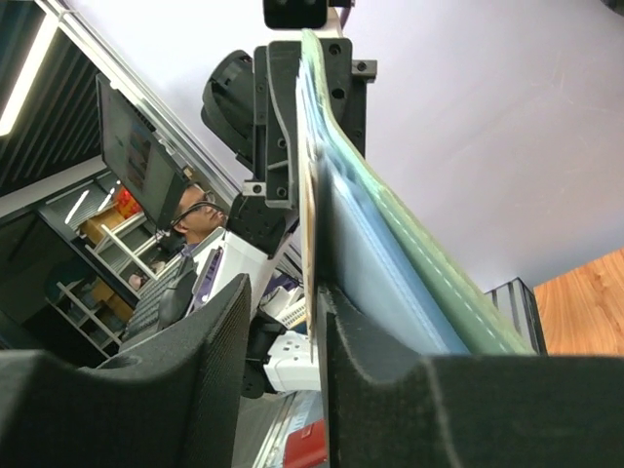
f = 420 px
Can you tell how far the spot at pixel (x=57, y=216) is from the camera? Measure in metres. Format: JSON -> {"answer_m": 4.10}
What distance is the spot at pixel (x=114, y=296) from the camera at? Measure in metres. Format: JSON -> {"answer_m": 4.24}
What's the camera's distance to the spot at pixel (x=130, y=276)? Measure in metres. Format: JSON -> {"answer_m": 4.18}
Estimate the real-world distance between the spot at pixel (x=234, y=100) and the spot at pixel (x=66, y=86). Measure in metres. Format: JSON -> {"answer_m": 3.70}
How far away from the viewer does the spot at pixel (x=1, y=337) sit? Measure in metres. Format: JSON -> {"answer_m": 3.30}
does the camera sit more than 0.2 m from the spot at pixel (x=234, y=100)
Format: JSON -> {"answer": true}
